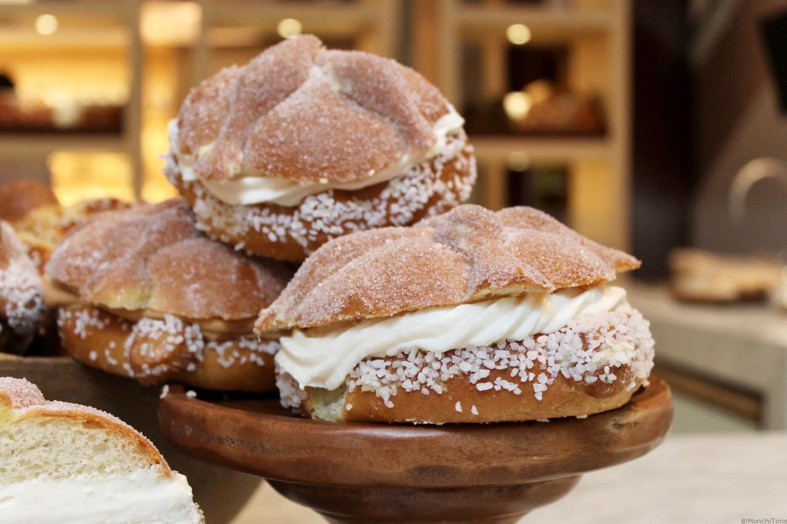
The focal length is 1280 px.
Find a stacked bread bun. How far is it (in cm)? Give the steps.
Position in the image: (460, 325)
Edges: (256, 328), (643, 319)
Size in pixels = √((643 - 256)² + (328 - 319)²) = 387 px
Physical size ≈ 11.8 cm
Distance = focal length · physical size / size in pixels = 1280 · 11.8 / 387 = 39.0 cm
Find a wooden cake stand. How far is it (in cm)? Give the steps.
Position in the image: (415, 456)
Edges: (163, 432), (647, 451)
Size in pixels = √((647 - 163)² + (451 - 432)²) = 484 px
Physical size ≈ 14.7 cm
Distance = focal length · physical size / size in pixels = 1280 · 14.7 / 484 = 38.9 cm
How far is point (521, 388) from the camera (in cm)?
37.9
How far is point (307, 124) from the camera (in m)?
0.44
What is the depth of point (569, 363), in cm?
38.6
